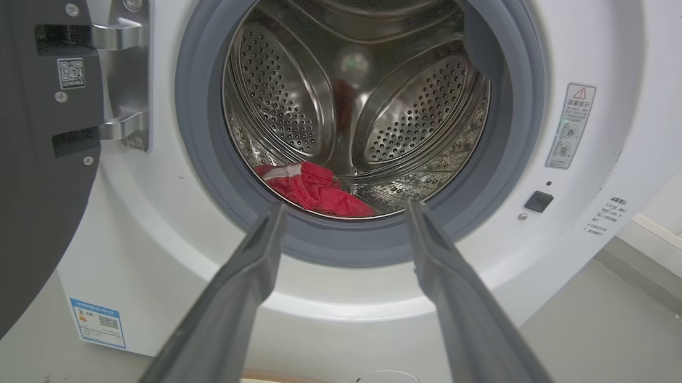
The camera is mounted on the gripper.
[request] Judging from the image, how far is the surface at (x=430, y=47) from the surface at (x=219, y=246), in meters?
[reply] 0.53
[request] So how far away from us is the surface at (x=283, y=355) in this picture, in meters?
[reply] 0.47
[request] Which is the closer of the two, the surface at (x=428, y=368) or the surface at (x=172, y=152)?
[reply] surface at (x=172, y=152)
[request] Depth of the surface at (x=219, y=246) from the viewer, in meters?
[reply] 0.38
